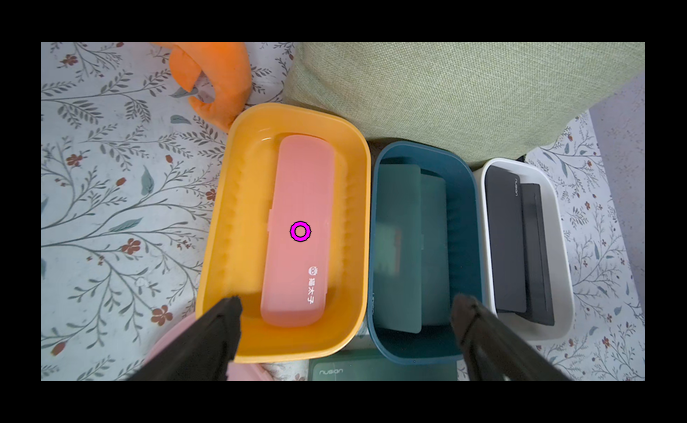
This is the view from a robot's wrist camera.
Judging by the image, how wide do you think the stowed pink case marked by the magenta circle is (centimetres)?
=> It's about 7.5 cm across.
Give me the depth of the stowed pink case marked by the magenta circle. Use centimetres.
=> The stowed pink case marked by the magenta circle sits about 28.6 cm away.
